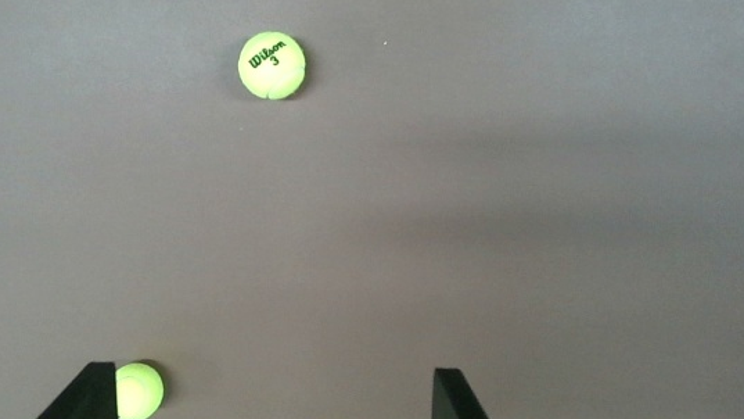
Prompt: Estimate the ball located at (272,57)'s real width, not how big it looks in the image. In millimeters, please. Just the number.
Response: 65

